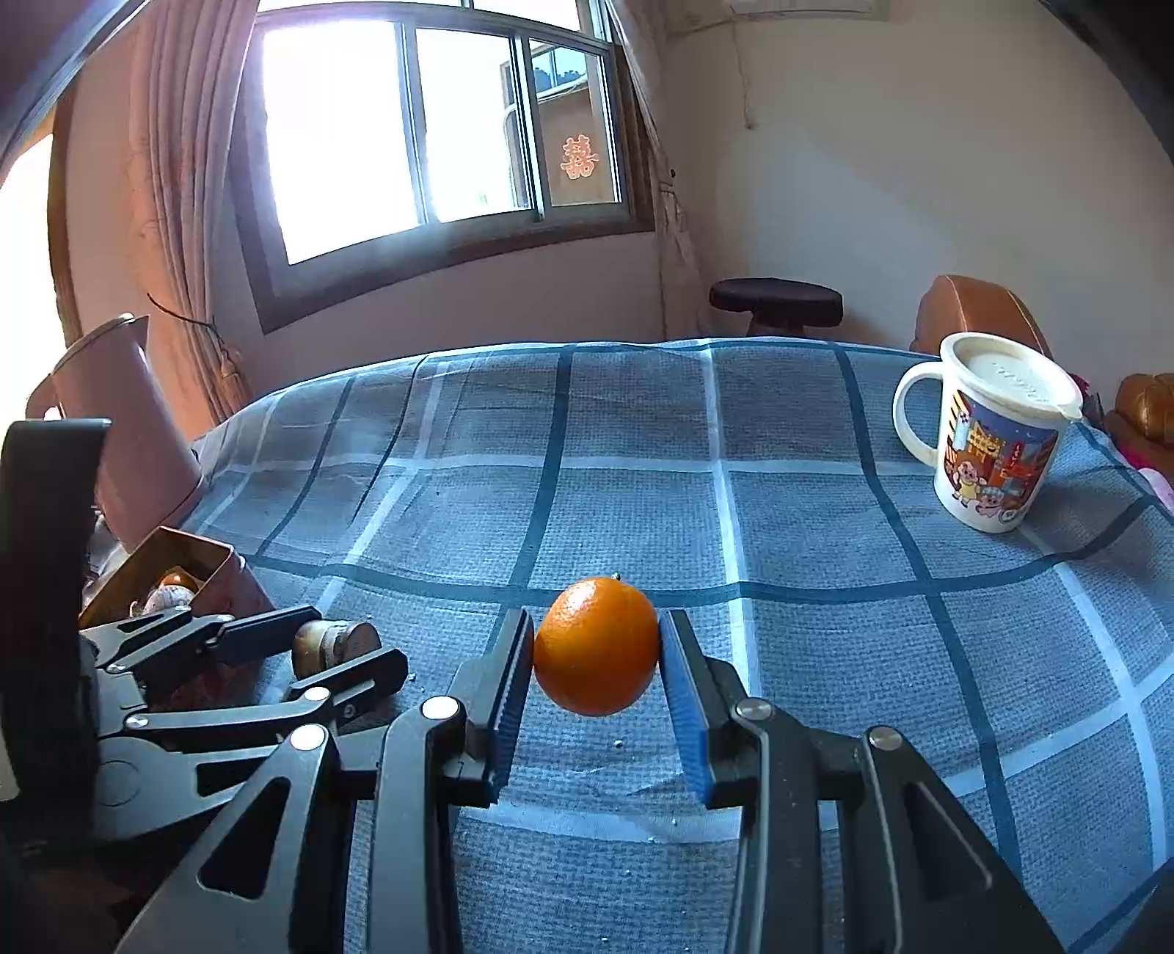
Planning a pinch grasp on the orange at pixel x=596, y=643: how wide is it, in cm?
Approximately 3.3 centimetres.

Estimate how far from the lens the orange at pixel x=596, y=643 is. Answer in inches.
Depth: 4.4 inches.

